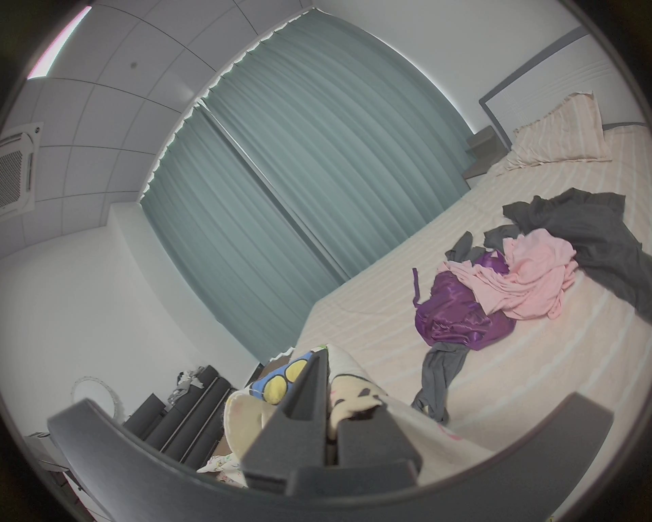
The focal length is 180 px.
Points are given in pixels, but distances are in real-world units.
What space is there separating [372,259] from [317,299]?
0.64 metres

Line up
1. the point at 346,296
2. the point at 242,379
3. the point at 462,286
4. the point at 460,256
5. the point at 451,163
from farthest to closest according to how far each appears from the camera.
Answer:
the point at 242,379, the point at 451,163, the point at 346,296, the point at 460,256, the point at 462,286

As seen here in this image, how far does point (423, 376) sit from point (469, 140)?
1.83 m

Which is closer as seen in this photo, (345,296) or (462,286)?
(462,286)

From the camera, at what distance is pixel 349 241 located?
57.04 inches

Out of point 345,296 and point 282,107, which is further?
point 282,107

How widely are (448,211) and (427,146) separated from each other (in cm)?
67.0

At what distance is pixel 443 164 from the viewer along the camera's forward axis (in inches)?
46.33

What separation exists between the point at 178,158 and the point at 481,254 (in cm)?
262.3

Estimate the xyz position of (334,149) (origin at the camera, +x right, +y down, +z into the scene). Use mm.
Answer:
(73, -900, 1268)

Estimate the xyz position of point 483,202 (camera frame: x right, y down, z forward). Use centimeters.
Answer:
(77.7, -28.8, 66.1)

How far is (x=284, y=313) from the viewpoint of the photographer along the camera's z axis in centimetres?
176.7

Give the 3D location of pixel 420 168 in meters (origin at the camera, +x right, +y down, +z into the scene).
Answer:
(0.766, -0.747, 1.213)

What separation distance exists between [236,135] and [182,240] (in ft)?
4.28

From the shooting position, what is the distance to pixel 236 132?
130.5cm

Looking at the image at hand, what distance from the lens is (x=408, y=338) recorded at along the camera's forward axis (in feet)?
1.41

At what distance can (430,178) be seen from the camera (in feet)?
4.00

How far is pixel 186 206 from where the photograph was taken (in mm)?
1578

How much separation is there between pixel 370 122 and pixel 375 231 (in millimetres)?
910

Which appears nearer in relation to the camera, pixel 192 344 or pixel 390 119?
pixel 390 119

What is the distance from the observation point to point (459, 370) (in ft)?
0.83

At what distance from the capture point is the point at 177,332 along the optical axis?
146.6cm

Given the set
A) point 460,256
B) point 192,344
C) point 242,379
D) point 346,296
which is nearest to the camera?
point 460,256
